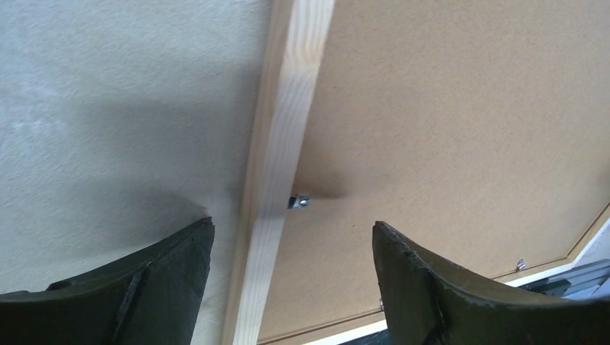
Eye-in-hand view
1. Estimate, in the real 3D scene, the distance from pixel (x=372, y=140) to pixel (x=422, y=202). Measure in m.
0.071 m
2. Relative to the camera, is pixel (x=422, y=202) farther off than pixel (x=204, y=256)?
yes
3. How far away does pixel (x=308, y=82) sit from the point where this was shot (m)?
0.116 m
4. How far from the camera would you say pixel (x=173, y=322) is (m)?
0.101 m
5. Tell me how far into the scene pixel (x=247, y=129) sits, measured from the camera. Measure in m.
0.132 m
